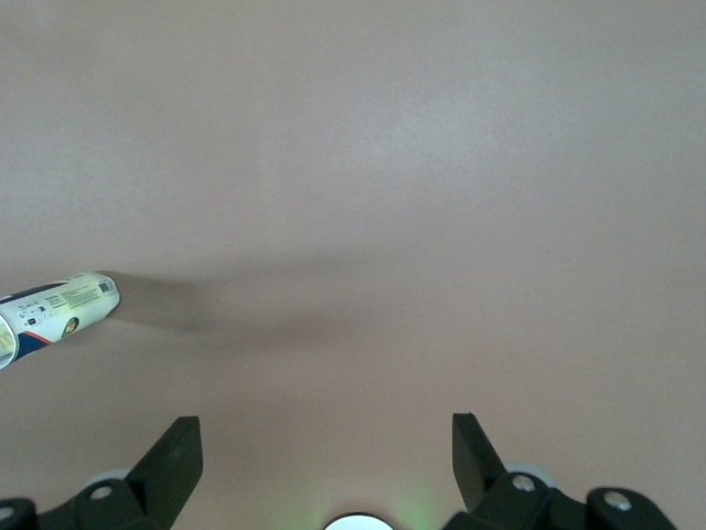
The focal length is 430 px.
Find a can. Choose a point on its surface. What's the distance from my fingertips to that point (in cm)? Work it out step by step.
Where the fingertips would meet: pixel (327, 422), depth ≈ 16.4 cm
Can: pixel (55, 311), depth ≈ 51.4 cm
Ahead = object depth − fingertip depth = 51.4 − 16.4 = 35.0 cm
Right of the fingertips ≈ -35.4 cm
Down from the fingertips ≈ -0.5 cm
Distance = √(ahead² + right² + down²) = √(35.0² + (-35.4)² + (-0.5)²) = 49.8 cm
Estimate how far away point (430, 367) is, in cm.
66.4
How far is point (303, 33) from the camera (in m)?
0.579
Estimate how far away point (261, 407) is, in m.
0.681
